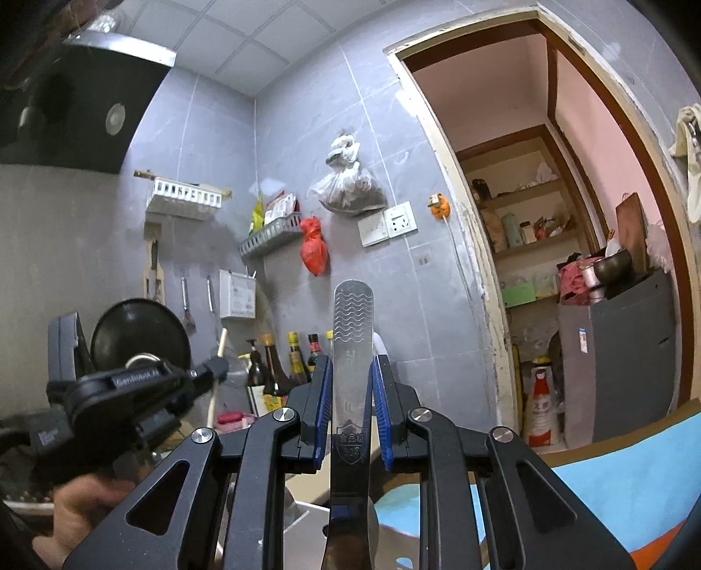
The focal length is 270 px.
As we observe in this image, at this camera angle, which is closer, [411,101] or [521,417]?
[411,101]

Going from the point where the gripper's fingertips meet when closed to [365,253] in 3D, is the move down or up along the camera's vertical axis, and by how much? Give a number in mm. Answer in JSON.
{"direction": "up", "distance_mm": 152}

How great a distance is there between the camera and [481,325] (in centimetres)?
60.6

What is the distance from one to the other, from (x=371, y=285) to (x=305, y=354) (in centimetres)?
33.3

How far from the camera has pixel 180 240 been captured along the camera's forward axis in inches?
29.65

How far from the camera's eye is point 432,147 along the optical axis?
0.666 meters

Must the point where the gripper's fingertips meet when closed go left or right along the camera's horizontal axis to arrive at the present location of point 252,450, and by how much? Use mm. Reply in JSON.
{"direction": "left", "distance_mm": 27}

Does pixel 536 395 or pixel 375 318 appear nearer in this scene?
pixel 375 318

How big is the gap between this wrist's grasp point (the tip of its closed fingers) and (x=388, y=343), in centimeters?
62.8

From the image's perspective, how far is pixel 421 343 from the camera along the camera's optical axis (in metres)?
0.687

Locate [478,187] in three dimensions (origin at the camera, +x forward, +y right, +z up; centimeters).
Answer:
(171.8, 96.9, 78.7)

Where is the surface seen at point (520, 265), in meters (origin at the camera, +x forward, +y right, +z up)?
(1.632, 1.229, 0.195)

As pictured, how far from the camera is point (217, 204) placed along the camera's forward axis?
77.1 centimetres

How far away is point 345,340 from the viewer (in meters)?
0.123

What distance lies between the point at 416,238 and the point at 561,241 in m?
1.532

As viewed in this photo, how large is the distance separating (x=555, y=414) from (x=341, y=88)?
196.9 centimetres

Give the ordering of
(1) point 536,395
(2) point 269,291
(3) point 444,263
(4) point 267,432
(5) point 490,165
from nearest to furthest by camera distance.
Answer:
(4) point 267,432, (3) point 444,263, (2) point 269,291, (1) point 536,395, (5) point 490,165

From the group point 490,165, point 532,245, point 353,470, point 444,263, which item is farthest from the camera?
point 490,165

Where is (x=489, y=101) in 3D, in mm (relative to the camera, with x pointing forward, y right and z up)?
(1436, 1067, 1451)

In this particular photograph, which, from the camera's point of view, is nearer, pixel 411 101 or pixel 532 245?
pixel 411 101

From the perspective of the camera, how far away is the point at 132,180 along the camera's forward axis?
61.2 centimetres

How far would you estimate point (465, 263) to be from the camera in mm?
630

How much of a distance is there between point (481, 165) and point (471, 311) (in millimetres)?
1729

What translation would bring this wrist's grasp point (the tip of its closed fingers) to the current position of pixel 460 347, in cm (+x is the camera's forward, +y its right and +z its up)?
(50.2, 28.3, -10.2)

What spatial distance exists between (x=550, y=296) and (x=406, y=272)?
1387 millimetres

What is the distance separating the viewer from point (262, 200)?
1047 mm

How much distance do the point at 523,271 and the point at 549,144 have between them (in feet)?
3.274
